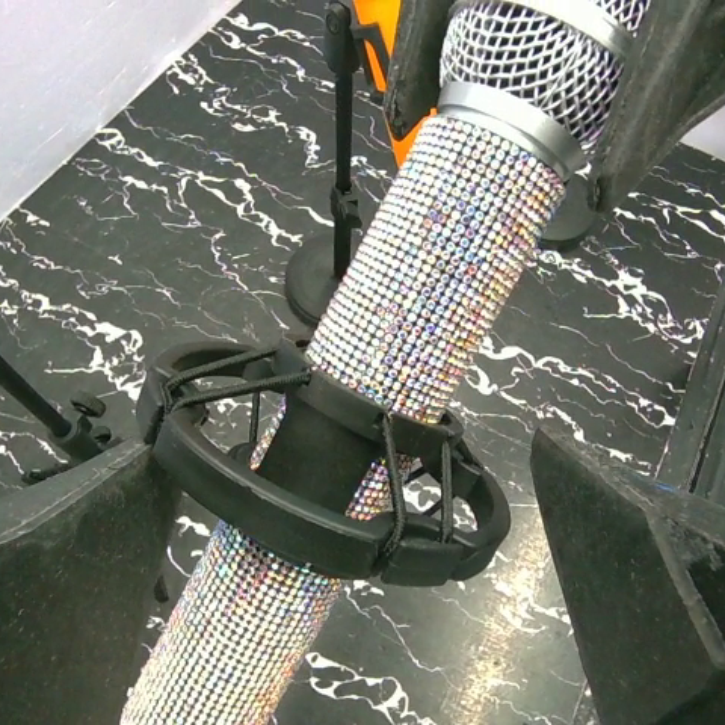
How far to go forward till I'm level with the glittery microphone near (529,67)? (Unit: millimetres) 46 mm ahead.
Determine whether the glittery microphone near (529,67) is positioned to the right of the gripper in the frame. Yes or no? yes
